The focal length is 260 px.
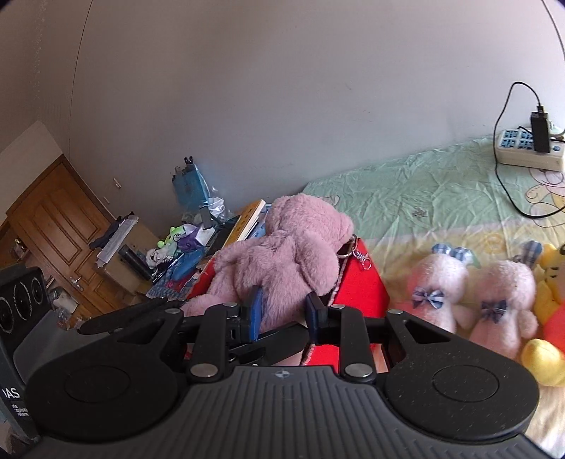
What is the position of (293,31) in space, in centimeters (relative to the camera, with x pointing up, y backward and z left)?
(47.8, -50.0, -2.2)

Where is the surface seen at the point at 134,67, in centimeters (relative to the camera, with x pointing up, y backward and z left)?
(65.0, -77.5, 59.9)

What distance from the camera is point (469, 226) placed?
1.138ft

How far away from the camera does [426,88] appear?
1.526 feet

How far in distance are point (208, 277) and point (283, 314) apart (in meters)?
0.348

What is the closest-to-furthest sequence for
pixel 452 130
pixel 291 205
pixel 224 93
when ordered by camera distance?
pixel 291 205 → pixel 452 130 → pixel 224 93

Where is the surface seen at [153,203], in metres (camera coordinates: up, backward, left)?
(0.170, -1.516, 0.830)

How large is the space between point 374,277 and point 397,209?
23.1cm

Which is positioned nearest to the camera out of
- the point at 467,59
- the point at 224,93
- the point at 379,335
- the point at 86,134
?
the point at 379,335

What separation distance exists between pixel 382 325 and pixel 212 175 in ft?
3.435

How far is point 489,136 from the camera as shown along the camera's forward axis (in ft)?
1.467

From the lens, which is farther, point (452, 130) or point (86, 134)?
point (86, 134)

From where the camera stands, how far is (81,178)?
2.080 meters

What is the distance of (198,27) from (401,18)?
556 millimetres

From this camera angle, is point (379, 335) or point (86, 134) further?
point (86, 134)

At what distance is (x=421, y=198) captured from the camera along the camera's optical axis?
0.469 m

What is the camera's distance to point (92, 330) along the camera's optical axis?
0.133 meters

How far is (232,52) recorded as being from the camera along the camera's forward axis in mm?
608

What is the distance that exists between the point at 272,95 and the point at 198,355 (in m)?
0.732

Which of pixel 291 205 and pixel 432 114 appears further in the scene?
pixel 432 114

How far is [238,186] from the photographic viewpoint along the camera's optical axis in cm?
102.0

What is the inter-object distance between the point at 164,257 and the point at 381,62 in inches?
43.95

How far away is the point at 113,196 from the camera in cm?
187.1
